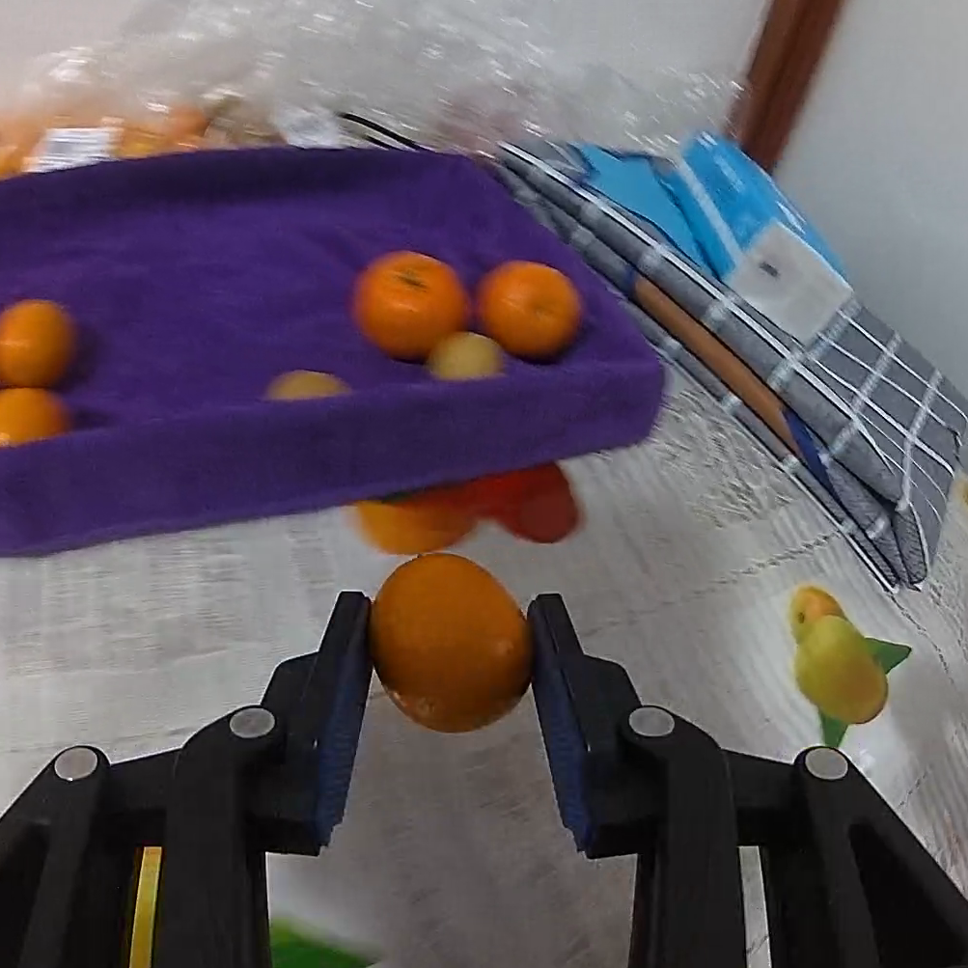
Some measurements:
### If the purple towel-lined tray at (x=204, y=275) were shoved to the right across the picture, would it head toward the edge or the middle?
The middle

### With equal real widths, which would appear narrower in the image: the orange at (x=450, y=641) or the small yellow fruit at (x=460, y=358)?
The small yellow fruit

